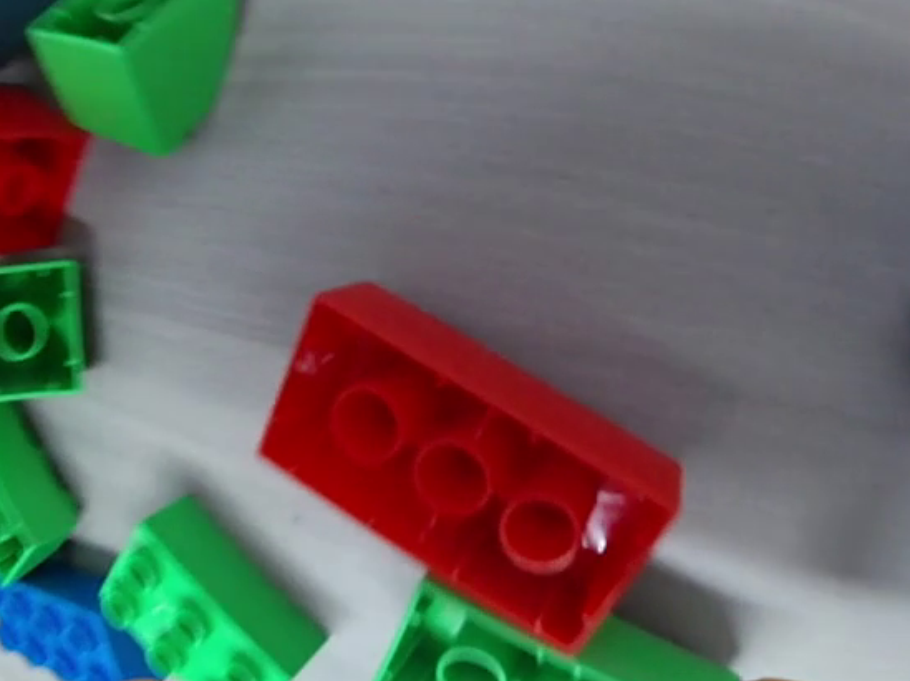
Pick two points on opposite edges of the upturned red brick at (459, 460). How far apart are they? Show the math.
Real span ≈ 6.2 cm
Edges: (291, 359), (640, 570)
Span in the image = √((640 − 291)² + (570 − 359)²) = 408 px
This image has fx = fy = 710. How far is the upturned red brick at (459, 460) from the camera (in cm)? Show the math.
Distance from the camera = focal length × real span / span in the image = 710 × 6.2 / 408 = 10.8 cm
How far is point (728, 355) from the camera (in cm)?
10.9
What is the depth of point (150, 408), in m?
0.152
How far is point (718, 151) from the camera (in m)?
0.101
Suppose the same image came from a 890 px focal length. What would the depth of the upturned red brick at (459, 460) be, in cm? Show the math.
Distance from the camera = focal length × real span / span in the image = 890 × 6.2 / 408 = 13.5 cm
